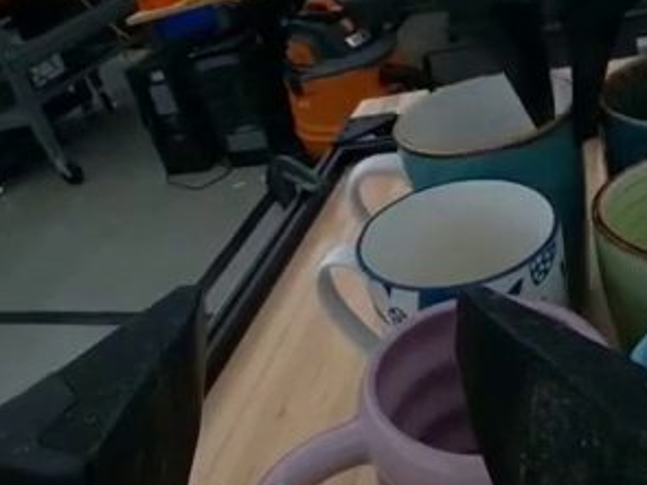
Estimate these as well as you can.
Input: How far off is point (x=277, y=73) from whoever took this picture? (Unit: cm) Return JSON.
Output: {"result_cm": 284.5}
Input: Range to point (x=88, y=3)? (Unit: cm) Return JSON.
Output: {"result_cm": 368.2}
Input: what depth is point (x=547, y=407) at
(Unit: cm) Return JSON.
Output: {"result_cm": 8.2}
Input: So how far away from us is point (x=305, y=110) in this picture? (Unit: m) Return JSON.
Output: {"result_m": 2.563}
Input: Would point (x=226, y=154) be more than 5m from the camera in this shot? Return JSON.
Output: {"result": false}
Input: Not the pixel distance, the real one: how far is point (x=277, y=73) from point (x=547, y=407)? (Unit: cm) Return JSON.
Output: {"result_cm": 286.0}
